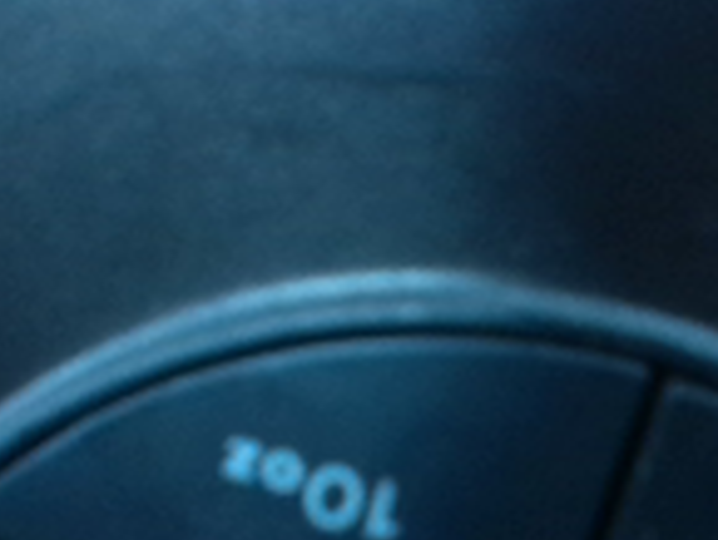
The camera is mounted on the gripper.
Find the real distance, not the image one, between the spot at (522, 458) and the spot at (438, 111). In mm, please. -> They're about 16 mm apart.
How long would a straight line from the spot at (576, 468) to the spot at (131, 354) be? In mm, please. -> Roughly 20 mm.
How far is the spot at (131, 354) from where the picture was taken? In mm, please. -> About 68 mm.
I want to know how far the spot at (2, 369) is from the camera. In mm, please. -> I'd estimate 69 mm.
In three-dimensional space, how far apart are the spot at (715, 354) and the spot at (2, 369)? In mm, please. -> About 32 mm apart.
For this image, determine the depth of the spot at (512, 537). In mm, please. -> 67 mm or so.
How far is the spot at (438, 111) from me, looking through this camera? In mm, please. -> Looks like 63 mm.
